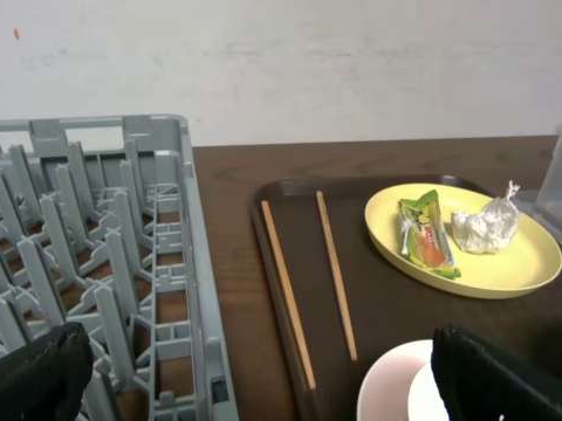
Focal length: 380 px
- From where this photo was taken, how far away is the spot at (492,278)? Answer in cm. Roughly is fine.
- I'd say 36cm.
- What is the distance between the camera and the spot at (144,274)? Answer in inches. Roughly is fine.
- It's roughly 13in from the lens.
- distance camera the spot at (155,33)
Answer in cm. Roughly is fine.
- The spot at (155,33) sits about 50cm away.
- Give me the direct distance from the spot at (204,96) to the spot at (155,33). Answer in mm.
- roughly 105mm
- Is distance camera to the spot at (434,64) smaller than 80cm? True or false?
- true
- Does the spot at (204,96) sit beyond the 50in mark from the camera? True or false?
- false
